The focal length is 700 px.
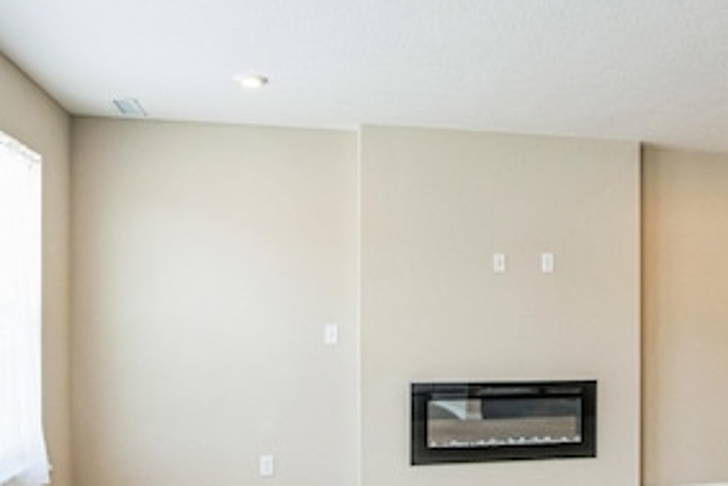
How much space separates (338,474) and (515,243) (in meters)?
1.94

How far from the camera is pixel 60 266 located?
4519mm

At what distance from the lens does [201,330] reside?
4673 mm

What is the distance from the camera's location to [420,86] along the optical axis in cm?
383

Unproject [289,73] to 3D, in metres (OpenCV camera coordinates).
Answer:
(-0.33, -0.84, 3.76)

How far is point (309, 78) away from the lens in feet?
12.5

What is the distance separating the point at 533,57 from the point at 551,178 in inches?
59.6

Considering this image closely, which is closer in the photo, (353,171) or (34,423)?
(34,423)

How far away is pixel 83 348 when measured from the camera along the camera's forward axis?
15.2 ft

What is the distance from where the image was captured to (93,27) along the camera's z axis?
3317mm

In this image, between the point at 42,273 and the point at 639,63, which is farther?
the point at 42,273

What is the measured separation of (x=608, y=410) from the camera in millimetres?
4499

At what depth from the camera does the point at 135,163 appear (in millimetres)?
4769

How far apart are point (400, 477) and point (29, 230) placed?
8.21ft

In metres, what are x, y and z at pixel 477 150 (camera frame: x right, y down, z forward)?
(0.79, -0.61, 4.67)

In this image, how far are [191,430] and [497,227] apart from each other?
236 centimetres

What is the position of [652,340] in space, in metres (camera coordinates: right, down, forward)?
(2.10, 0.71, 4.72)

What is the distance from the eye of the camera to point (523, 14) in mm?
2853

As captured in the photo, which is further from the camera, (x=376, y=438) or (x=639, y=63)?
(x=376, y=438)

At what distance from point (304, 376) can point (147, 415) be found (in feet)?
3.20

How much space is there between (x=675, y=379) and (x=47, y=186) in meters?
4.20
